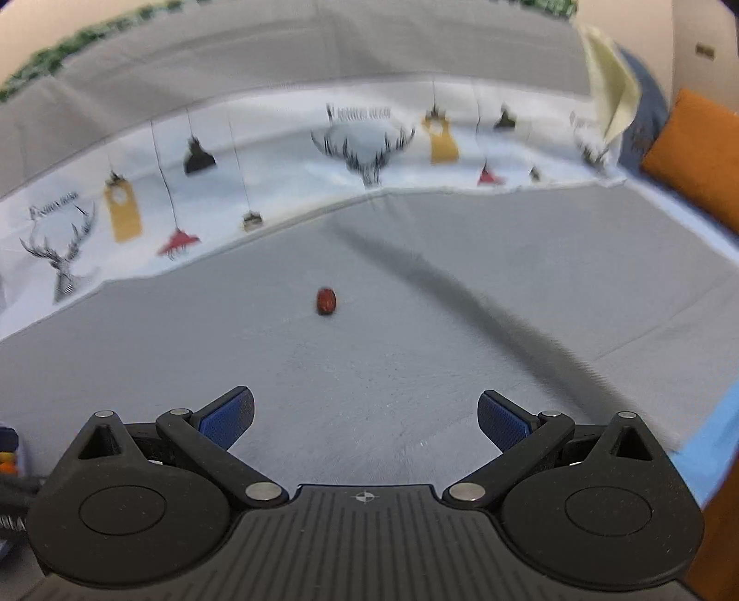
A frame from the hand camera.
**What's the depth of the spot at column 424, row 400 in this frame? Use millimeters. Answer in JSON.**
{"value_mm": 277}

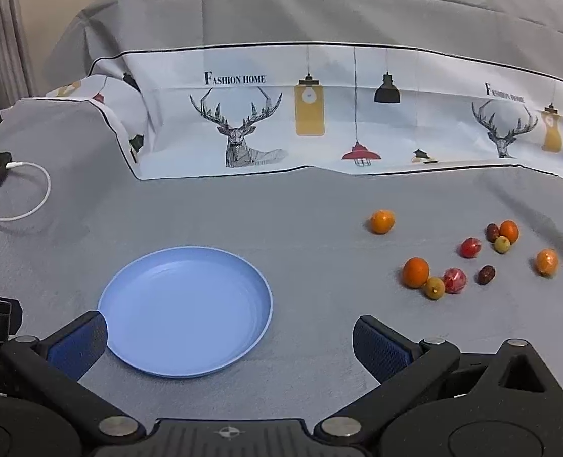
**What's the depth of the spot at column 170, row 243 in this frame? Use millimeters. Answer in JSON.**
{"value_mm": 529}

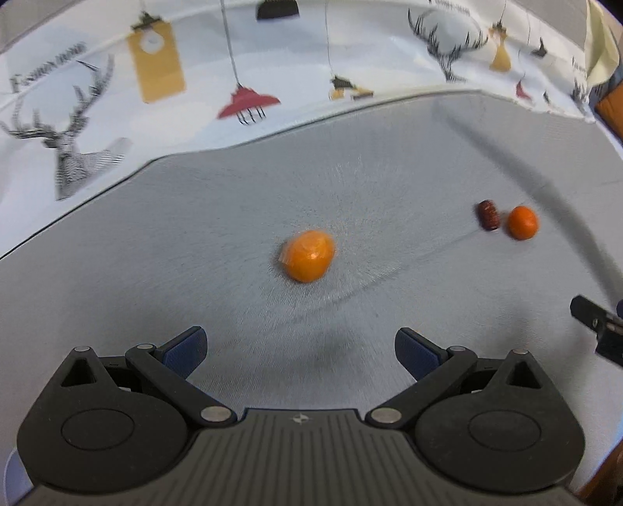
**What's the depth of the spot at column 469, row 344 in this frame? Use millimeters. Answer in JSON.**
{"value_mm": 196}

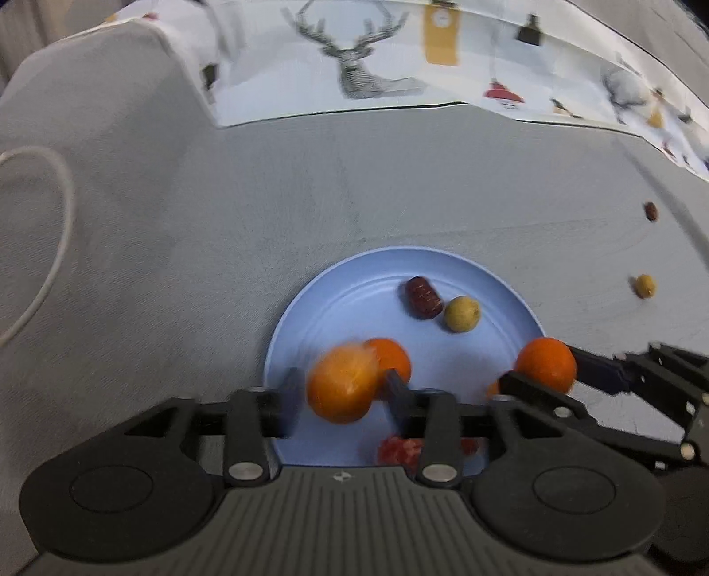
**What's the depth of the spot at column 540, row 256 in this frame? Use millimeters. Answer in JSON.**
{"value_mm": 278}

